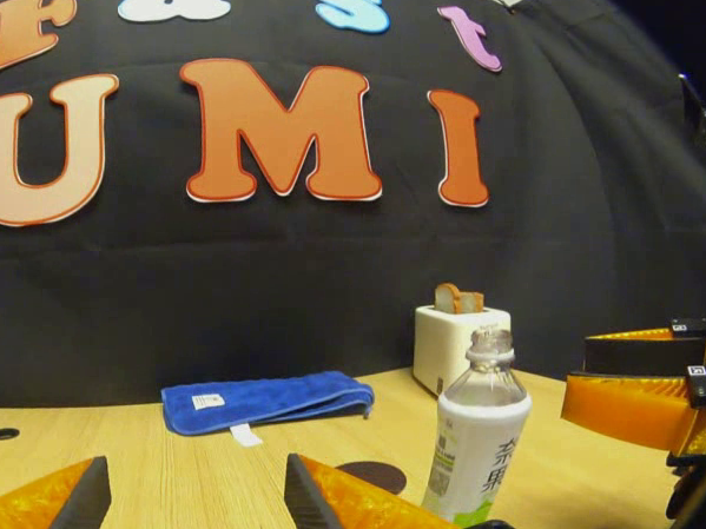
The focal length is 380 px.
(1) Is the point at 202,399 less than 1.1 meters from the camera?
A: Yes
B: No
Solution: A
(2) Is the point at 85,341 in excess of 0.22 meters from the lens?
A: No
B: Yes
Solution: B
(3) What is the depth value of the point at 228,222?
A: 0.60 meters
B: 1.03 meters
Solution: A
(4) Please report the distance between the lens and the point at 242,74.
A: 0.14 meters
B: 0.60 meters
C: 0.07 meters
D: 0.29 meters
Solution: B
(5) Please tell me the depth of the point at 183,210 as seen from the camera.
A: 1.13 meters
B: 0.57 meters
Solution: B
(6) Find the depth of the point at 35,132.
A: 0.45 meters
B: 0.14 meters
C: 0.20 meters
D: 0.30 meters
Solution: A
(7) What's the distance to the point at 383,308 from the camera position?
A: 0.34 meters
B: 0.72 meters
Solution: B
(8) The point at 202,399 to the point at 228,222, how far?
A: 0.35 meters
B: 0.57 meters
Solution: A
